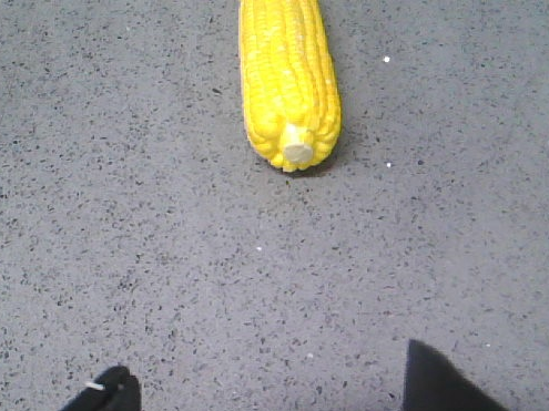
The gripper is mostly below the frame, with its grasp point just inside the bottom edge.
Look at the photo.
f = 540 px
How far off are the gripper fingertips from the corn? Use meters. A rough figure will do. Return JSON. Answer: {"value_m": 0.19}
